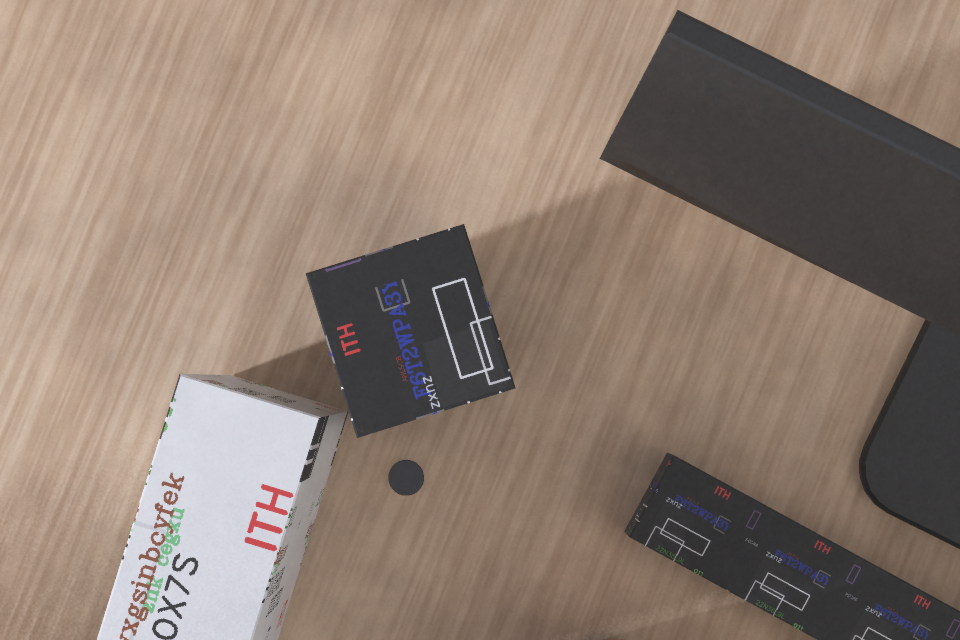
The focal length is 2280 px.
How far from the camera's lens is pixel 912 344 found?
1.153 metres

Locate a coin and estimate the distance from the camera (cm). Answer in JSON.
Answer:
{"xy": [406, 477], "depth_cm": 114.9}

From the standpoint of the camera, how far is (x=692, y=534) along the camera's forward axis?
1110 mm

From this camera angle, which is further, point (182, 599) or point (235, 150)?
point (235, 150)

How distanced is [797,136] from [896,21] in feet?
1.533

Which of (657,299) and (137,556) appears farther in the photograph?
(657,299)

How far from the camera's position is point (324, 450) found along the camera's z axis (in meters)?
1.049

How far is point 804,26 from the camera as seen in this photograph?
45.58 inches

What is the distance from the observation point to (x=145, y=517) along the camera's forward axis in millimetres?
952

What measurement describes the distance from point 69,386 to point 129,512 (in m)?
0.070

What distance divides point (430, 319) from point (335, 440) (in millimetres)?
178

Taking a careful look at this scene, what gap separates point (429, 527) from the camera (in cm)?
115.1

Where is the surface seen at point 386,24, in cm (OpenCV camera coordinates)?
(-4.7, -15.0, 115.8)

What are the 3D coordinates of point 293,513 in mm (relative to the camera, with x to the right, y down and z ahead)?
(-79, 82, 966)

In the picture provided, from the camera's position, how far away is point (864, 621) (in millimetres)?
1109

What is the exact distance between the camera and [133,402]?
1153 millimetres

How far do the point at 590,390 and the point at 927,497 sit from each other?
0.579 ft
